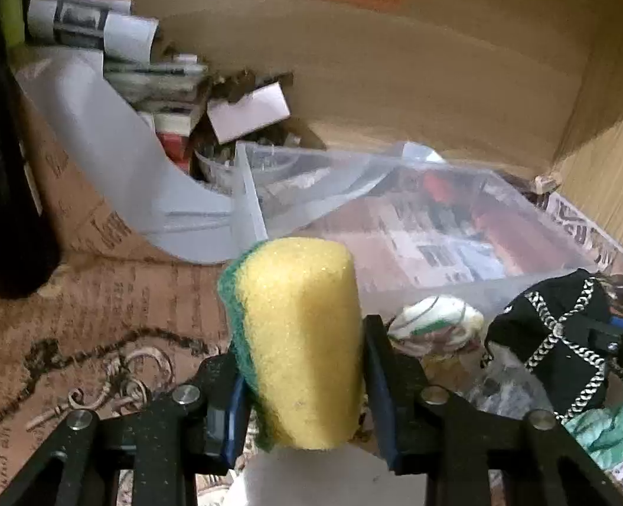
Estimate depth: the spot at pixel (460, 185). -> 13.5 inches.
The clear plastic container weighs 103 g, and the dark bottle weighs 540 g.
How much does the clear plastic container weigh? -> 103 g
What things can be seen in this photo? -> A sponge, a clear plastic container, a dark bottle, a curling strip of white paper, printed brown paper and some bundled cloth and plastic are in view.
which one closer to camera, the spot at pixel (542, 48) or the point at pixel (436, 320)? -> The point at pixel (436, 320).
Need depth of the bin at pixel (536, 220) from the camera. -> 11.0 inches.
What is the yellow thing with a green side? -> A scouring sponge
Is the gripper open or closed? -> Partly open, around an object
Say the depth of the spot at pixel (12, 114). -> 6.2 inches.
